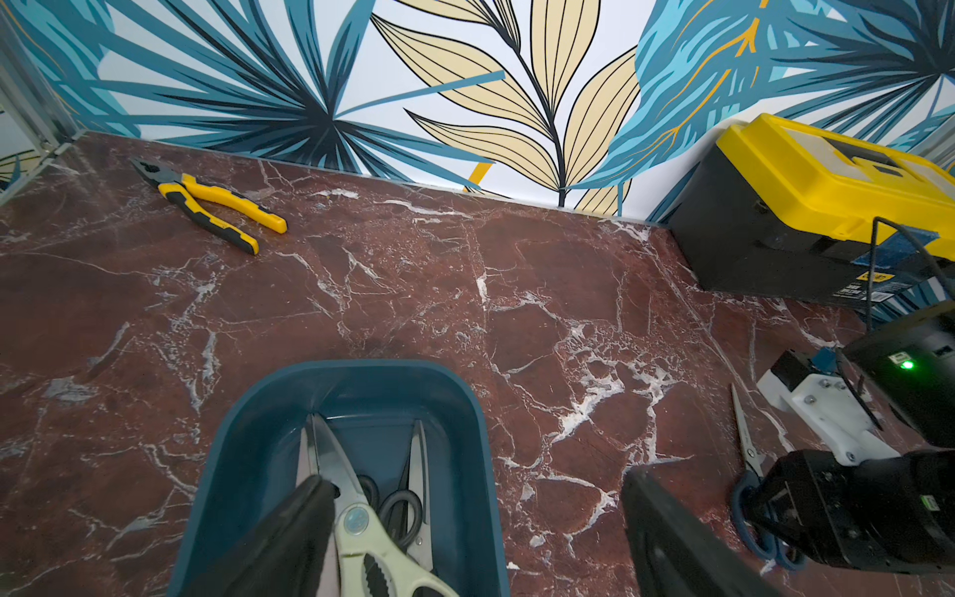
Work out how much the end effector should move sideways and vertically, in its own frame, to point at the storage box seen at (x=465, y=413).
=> It's 0.8 cm left and 9.8 cm down.
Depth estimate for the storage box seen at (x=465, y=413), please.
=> 25.1 cm or so.
